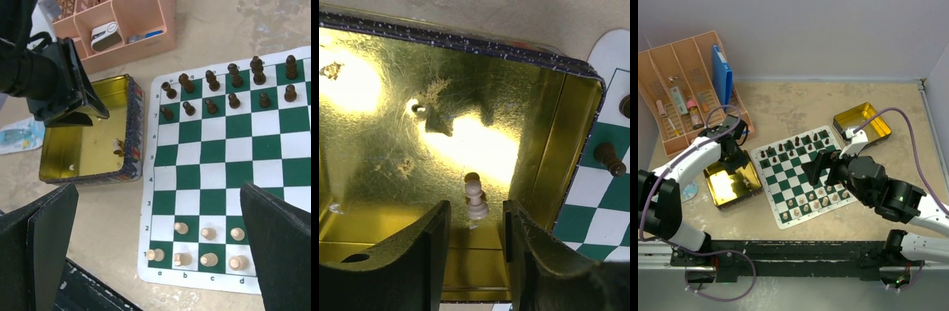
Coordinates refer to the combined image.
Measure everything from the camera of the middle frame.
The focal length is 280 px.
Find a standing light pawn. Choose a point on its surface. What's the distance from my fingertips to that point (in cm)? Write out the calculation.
Where the fingertips would meet: pixel (480, 205), depth ≈ 14.8 cm
Standing light pawn: pixel (476, 198), depth ≈ 20.0 cm
Ahead = object depth − fingertip depth = 20.0 − 14.8 = 5.2 cm
Right of the fingertips ≈ -0.5 cm
Down from the fingertips ≈ 0.4 cm
Total distance = √(ahead² + right² + down²) = √(5.2² + (-0.5)² + 0.4²) = 5.2 cm
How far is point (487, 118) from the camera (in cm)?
18.0
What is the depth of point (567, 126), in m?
0.160
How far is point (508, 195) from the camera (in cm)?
21.5
